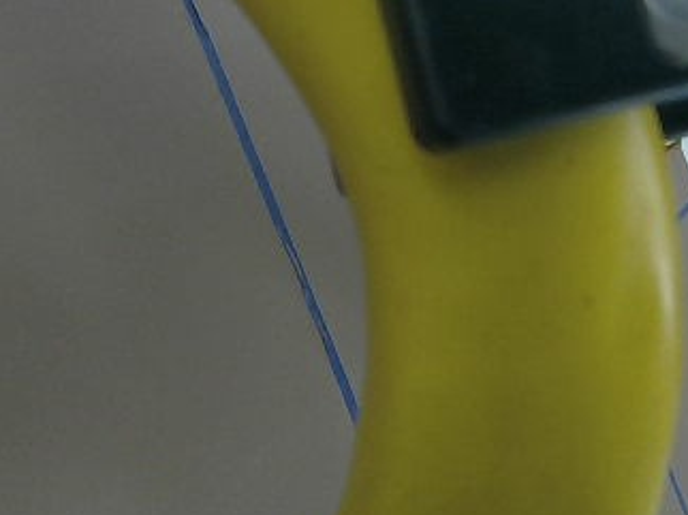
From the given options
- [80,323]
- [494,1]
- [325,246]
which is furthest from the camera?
[325,246]

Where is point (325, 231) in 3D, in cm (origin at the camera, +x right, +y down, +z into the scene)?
(-1.2, -1.7, 66.3)

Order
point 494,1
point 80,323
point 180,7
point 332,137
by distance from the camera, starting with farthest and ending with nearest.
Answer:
1. point 180,7
2. point 80,323
3. point 332,137
4. point 494,1

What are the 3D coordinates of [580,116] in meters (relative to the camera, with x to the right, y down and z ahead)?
(0.023, -0.014, 0.096)

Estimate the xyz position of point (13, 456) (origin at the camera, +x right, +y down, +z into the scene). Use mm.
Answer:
(-146, 87, 453)

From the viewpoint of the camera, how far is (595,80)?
0.309 feet

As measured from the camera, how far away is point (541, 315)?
10.7 cm

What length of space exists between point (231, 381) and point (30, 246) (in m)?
0.140

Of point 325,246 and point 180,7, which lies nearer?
point 180,7

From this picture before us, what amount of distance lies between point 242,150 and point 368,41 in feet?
1.717

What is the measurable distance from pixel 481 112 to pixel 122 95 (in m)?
0.484

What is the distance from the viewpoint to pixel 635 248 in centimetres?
10.8

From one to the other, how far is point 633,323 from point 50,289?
1.368ft

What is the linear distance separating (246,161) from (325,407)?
0.160 metres

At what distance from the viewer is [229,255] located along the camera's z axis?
1.932ft

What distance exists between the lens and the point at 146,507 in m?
0.500

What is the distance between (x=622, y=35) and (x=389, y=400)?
0.048m

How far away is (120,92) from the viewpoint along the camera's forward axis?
552 mm

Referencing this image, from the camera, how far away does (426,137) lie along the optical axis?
100mm

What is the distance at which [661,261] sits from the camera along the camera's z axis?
0.110m

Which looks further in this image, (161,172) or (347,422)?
(347,422)

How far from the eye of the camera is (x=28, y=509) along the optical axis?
1.484ft

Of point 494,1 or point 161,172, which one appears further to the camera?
point 161,172
